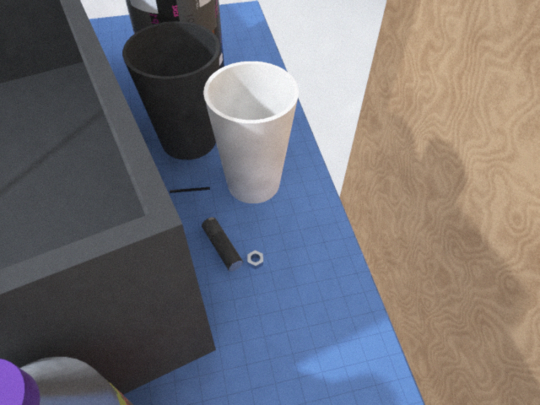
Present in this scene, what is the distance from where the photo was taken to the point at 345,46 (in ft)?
6.181

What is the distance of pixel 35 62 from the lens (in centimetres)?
49.6

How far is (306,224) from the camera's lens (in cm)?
39.1

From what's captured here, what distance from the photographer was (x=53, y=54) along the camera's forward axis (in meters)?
0.499

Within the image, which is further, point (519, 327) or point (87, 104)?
point (519, 327)

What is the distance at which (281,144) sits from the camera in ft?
1.132

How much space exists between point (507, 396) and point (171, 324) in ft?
1.643

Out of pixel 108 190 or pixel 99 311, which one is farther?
pixel 108 190

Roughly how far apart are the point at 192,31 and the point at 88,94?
0.170m

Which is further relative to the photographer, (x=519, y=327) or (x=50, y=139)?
(x=519, y=327)

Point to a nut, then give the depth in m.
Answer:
(256,256), 0.367 m

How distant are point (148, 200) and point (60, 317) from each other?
0.067 m

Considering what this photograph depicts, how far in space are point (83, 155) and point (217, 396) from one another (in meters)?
0.268

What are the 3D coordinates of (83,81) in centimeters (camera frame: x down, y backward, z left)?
(-14.0, -50.0, 21.5)

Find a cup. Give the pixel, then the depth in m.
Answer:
(175, 94), 0.356 m

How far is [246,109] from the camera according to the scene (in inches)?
14.98

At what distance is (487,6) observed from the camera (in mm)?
466

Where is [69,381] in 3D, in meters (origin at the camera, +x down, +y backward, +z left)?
(0.076, -0.183, 0.085)

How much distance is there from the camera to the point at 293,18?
201.2cm
